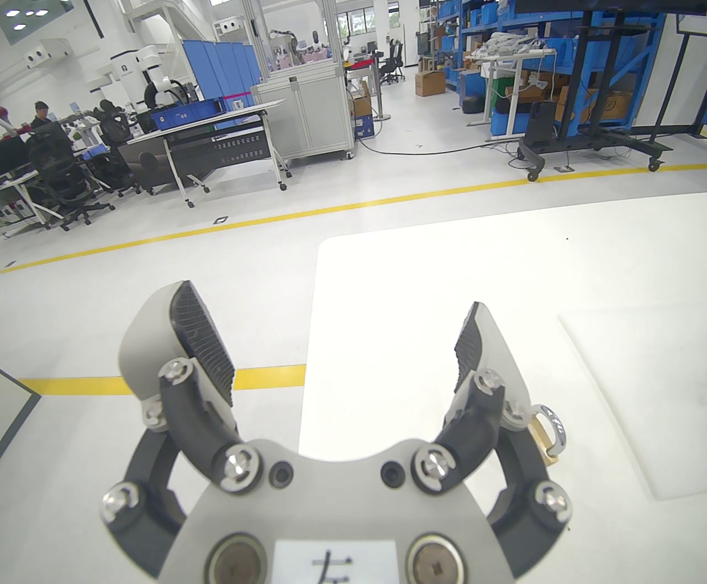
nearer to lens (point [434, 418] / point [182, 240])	point [434, 418]
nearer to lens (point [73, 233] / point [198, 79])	point [73, 233]
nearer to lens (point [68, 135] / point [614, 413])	point [614, 413]
